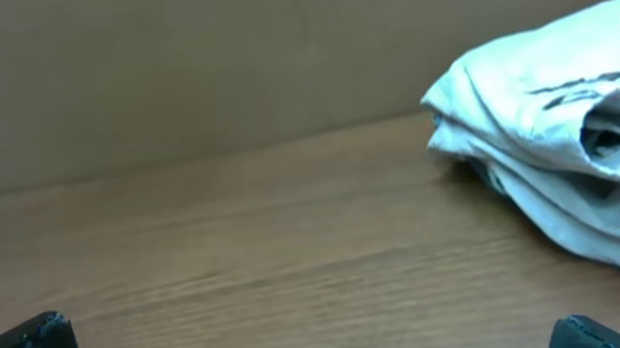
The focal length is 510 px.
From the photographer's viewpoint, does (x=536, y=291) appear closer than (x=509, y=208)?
Yes

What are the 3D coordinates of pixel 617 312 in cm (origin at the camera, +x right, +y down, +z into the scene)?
(18.0, 8.1, 29.7)

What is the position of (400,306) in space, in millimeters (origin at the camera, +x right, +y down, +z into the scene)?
(62, 91, 352)

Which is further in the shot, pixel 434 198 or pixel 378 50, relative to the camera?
pixel 378 50

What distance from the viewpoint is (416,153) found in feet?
1.755

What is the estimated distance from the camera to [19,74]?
65.7cm

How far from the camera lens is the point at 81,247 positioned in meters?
0.567

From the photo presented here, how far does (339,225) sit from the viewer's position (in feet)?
1.506

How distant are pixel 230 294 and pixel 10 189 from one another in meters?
0.548

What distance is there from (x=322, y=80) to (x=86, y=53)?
0.975 ft

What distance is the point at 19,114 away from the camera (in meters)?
0.698

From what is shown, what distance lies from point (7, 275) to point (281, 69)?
1.267 feet

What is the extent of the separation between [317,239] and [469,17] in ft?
0.978

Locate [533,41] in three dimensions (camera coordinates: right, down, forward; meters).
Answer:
(0.196, -0.117, 0.438)

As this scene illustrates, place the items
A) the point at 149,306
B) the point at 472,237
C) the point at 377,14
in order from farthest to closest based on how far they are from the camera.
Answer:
the point at 377,14 → the point at 149,306 → the point at 472,237

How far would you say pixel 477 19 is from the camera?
1.788ft

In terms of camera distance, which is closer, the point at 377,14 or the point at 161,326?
the point at 161,326

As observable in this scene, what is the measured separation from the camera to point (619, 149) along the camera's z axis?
28.5 cm

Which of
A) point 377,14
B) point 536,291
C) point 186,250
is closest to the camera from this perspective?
point 536,291

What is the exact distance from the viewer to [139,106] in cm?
66.4

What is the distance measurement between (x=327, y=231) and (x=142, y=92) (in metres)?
0.339

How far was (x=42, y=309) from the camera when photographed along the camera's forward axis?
1.570 ft

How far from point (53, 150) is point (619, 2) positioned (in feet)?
2.358
